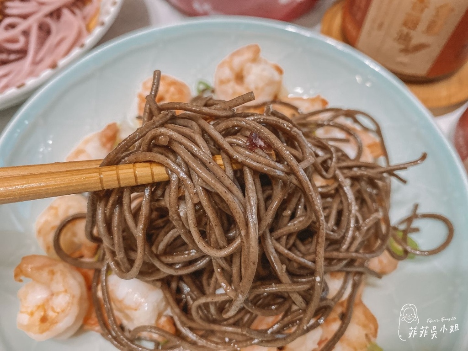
* **the cooked shrimp at (50, 297) physical width:** 3.5 cm.
* **width of the chopped green onion at (400, 248):** 1.0 cm.
* **depth to the chopped green onion at (400, 248):** 20.2 cm.
